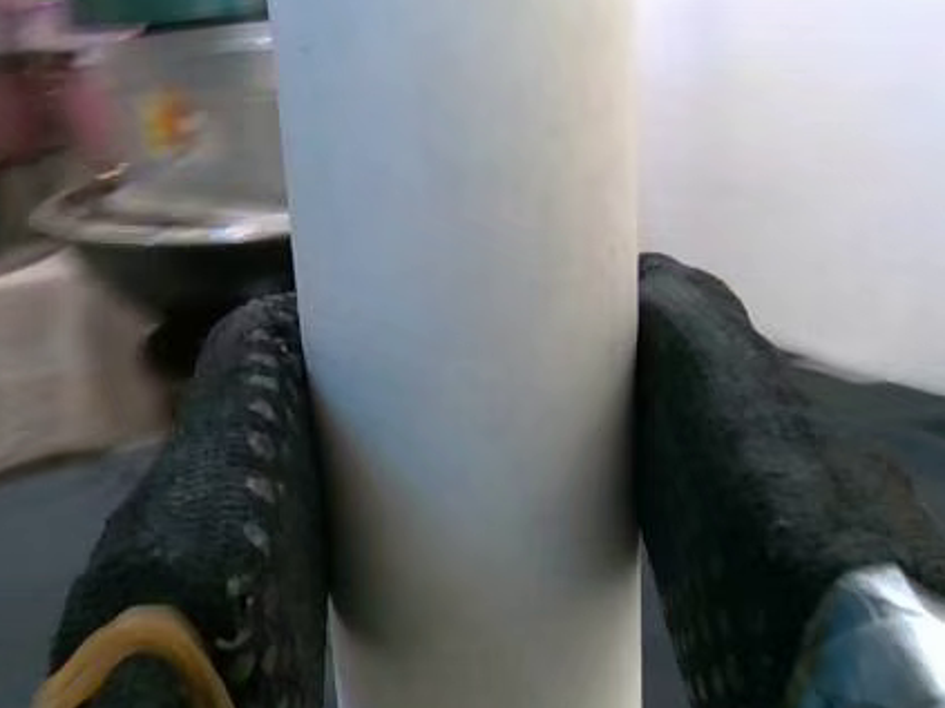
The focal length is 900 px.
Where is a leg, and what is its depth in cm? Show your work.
Location: (454, 235)
Edges: (297, 294), (634, 285)
Size in pixels = sqrt((634 - 297)^2 + (294 - 285)^2) = 337 px
Actual size ≈ 2.9 cm
Depth = focal length * actual size / size in pixels = 900 * 2.9 / 337 = 7.7 cm
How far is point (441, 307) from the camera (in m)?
0.072
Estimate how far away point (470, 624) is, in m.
0.081
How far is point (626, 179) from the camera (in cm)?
7.4
